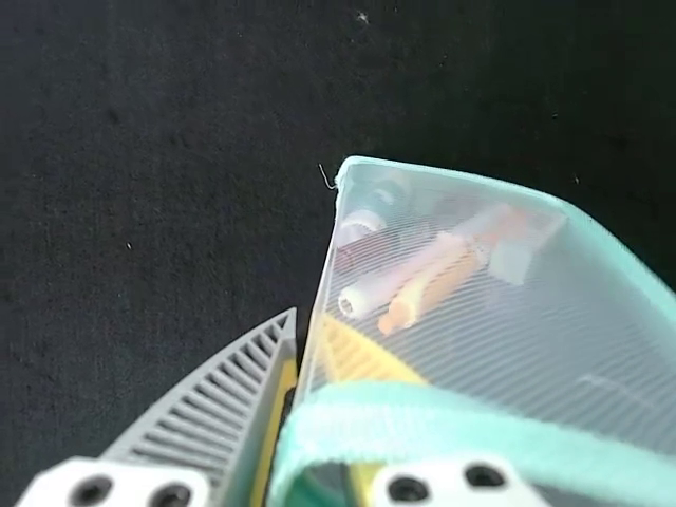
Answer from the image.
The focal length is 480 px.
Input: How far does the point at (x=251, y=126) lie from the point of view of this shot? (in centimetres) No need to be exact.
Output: Estimated at 24 cm.
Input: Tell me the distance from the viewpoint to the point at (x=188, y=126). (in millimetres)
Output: It's roughly 236 mm from the lens.
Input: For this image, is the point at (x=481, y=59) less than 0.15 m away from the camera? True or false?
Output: false
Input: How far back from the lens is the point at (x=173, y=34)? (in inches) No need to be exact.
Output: About 9 in from the camera.
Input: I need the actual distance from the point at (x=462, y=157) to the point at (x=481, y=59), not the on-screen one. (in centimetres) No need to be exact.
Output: I'd say 5 cm.
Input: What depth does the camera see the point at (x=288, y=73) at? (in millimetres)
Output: 232 mm from the camera.
